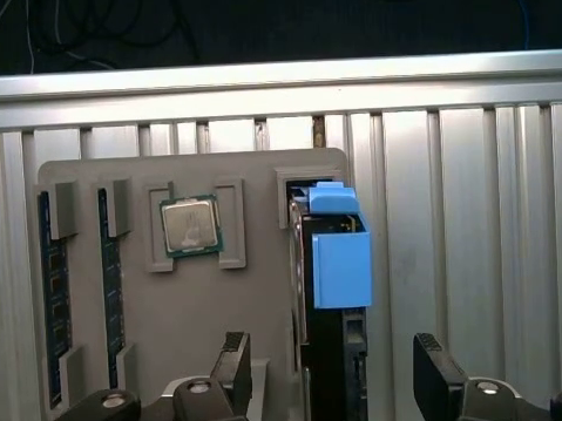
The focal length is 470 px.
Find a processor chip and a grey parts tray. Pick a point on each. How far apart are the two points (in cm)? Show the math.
Processor chip: at (190, 217), depth ≈ 29.7 cm
Grey parts tray: at (177, 307), depth ≈ 31.1 cm
Gap in the image plane ≈ 6.3 cm
Depth gap = 31.1 - 29.7 = 1.4 cm
Total distance = √(gap in the image plane² + depth gap²) = √(6.3² + 1.4²) = 6.5 cm
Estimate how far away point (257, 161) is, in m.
0.311
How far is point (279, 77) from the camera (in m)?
0.317
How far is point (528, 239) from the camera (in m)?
0.326
